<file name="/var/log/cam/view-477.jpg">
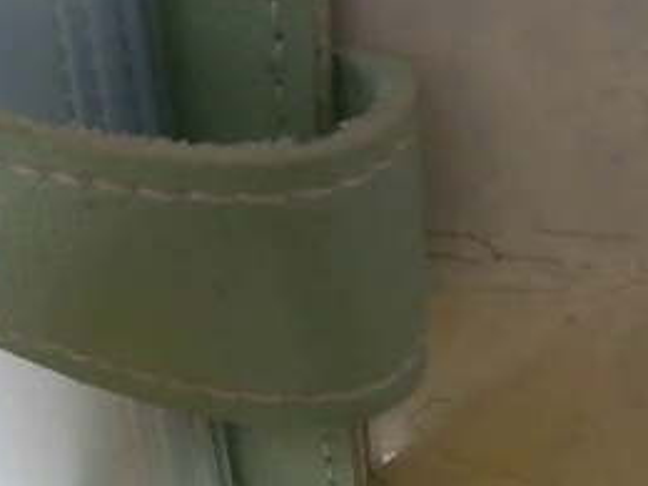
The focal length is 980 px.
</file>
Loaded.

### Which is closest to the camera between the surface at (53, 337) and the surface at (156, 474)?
surface at (53, 337)

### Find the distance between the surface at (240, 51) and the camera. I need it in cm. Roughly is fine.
6

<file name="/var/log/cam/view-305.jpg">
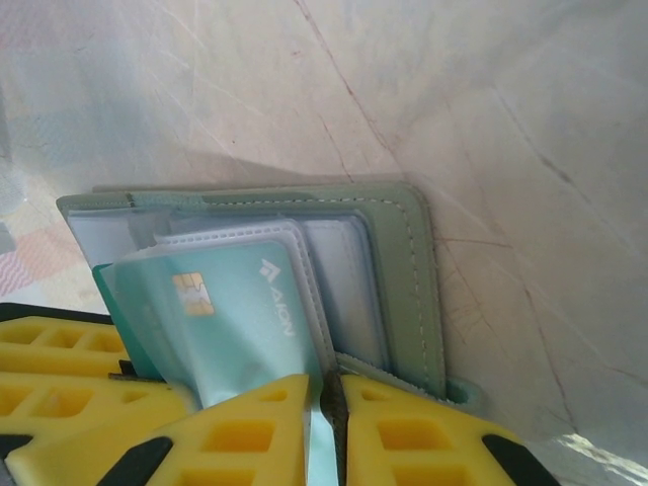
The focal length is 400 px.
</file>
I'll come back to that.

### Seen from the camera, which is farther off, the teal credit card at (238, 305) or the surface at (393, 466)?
teal credit card at (238, 305)

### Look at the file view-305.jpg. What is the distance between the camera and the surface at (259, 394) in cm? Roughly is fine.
8

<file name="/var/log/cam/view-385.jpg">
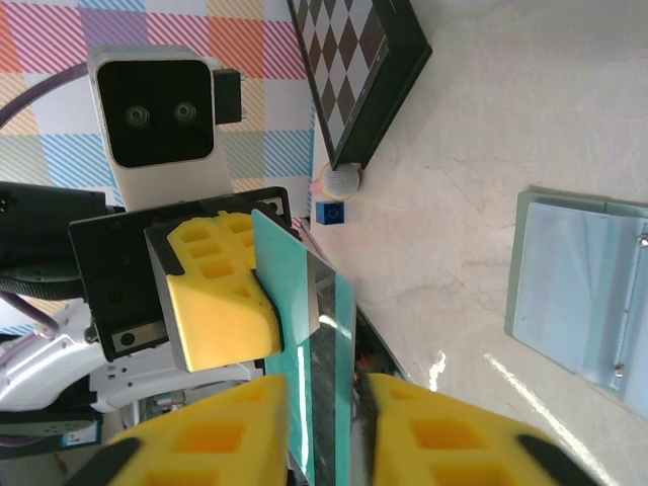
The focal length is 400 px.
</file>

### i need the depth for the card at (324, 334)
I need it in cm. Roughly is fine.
9

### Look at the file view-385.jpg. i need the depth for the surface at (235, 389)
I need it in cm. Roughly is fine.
8

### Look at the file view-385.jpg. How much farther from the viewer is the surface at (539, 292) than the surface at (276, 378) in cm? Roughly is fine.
16

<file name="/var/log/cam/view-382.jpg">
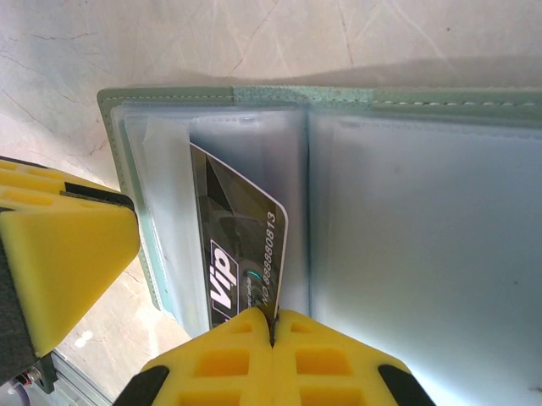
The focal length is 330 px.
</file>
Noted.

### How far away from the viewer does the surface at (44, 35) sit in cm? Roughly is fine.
13

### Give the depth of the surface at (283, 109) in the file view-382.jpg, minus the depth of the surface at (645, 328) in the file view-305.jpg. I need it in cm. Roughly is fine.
3

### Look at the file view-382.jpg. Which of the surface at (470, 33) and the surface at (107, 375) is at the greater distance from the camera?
surface at (107, 375)

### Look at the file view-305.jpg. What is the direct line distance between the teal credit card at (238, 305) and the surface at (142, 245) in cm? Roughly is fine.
5

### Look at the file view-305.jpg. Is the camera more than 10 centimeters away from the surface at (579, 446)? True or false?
false

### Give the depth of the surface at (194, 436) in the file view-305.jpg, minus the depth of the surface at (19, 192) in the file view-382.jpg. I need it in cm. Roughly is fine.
-2

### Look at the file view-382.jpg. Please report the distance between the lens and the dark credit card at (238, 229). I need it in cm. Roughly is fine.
9

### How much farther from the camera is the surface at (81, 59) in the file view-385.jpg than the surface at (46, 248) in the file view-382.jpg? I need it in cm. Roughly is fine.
50

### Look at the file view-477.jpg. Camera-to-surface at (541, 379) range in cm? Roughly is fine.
8

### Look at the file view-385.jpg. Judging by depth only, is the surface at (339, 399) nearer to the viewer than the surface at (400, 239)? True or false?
true

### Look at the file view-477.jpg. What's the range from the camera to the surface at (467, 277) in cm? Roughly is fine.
7

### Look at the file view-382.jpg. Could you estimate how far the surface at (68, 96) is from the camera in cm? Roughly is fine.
14

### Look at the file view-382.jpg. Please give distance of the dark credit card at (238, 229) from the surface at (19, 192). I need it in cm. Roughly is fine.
6

